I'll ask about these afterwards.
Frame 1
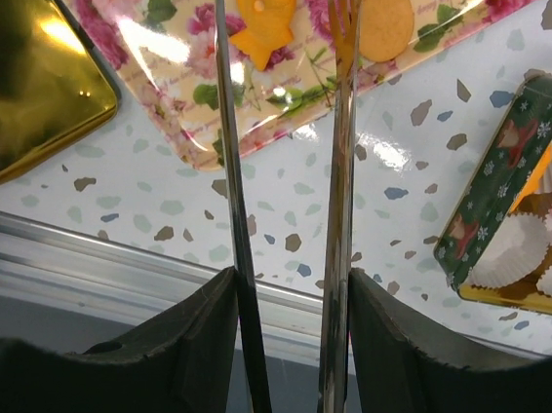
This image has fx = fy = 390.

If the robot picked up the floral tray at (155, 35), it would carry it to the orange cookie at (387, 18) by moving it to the right in the frame.
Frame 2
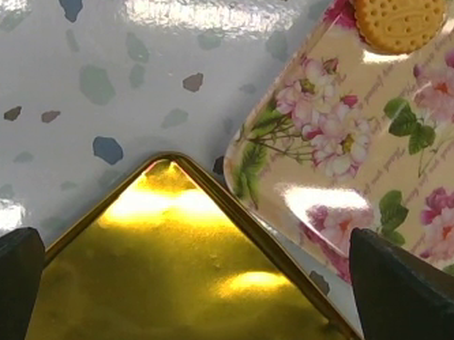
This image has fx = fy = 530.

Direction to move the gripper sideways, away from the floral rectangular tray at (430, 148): left.
